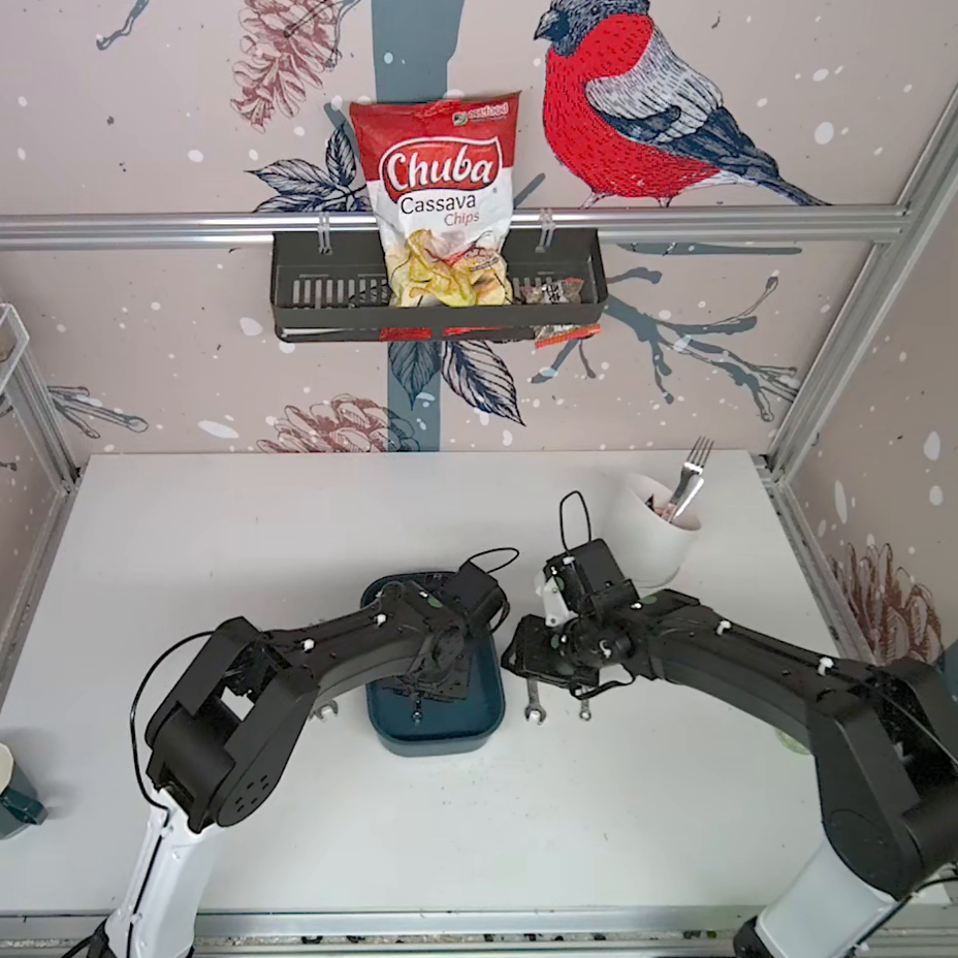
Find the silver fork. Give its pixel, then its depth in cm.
(692, 471), 105.4 cm
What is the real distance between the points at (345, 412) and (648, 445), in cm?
51.2
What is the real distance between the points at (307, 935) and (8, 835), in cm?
35.0
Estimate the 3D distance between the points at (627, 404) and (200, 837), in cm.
94.8
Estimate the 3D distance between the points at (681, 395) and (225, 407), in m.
0.737
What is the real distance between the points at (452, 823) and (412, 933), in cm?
12.6
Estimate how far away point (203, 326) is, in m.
1.093
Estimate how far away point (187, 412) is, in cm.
121.6
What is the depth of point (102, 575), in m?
1.110
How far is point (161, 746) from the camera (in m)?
0.568
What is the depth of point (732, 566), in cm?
110.6
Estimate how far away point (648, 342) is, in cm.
114.2
